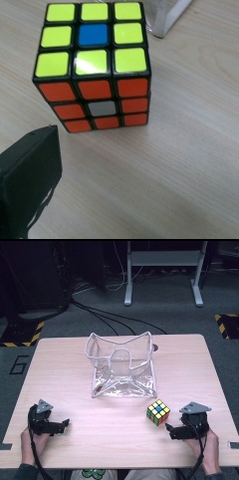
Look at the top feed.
Which is closest to the camera between pixel (209, 166) and the puzzle cube located at (93, 70)? Answer: the puzzle cube located at (93, 70)
need distance the puzzle cube located at (93, 70) to pixel (187, 90)
[cm] Answer: about 9 centimetres
I'd like the distance from the camera to pixel (187, 90). [cm] Answer: about 16 centimetres
Check whether pixel (1, 119) lies at a greater depth than pixel (54, 156). Return a boolean. Answer: true
Less than 25 centimetres from the camera: is that where pixel (141, 119) is? Return a boolean. Answer: true
How much distance separates the camera from pixel (103, 119) (cm)? Answer: about 14 centimetres
From this vantage point, how far off is pixel (130, 145) (cm)? Answer: about 15 centimetres
